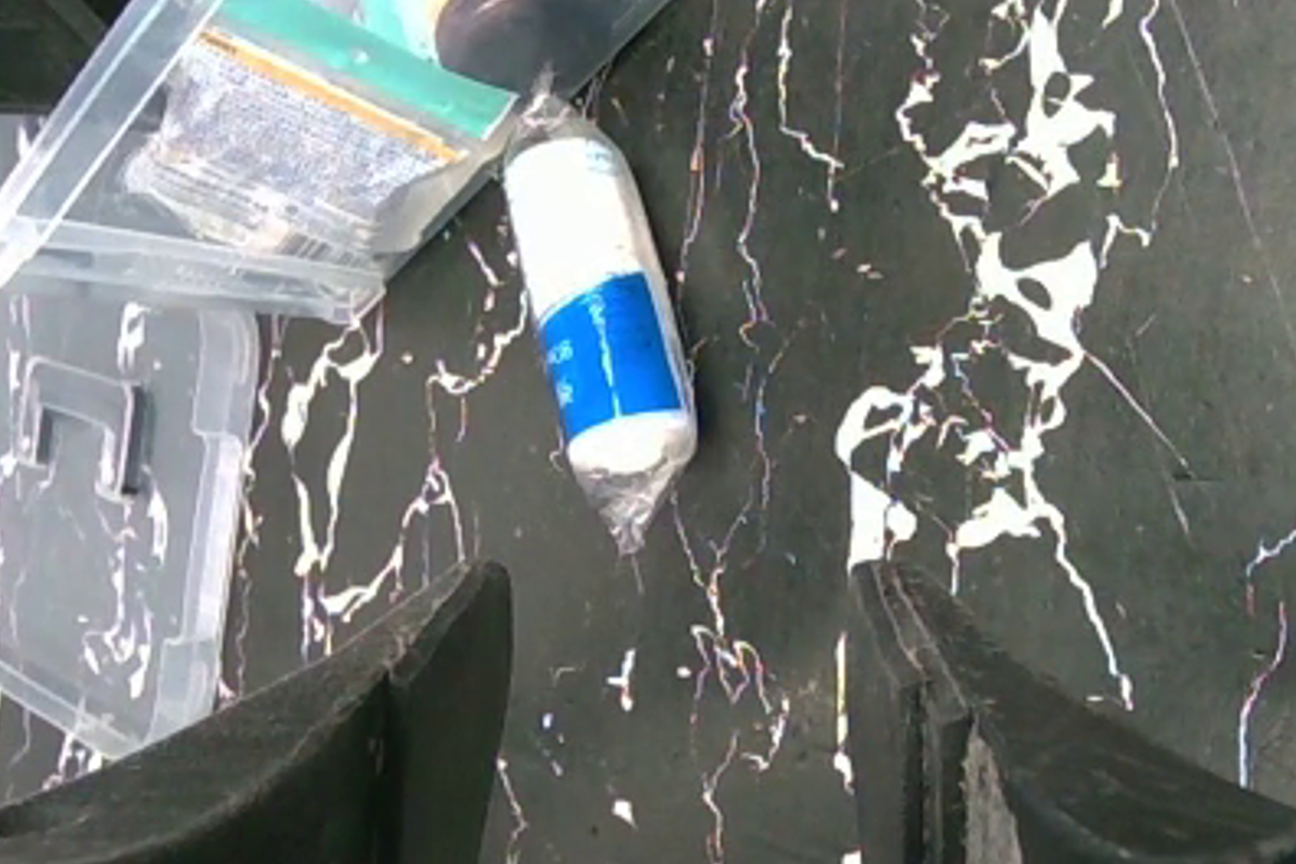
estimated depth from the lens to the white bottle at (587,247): 31.6 centimetres
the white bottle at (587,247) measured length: 10.1 centimetres
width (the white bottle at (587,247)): 3.3 centimetres
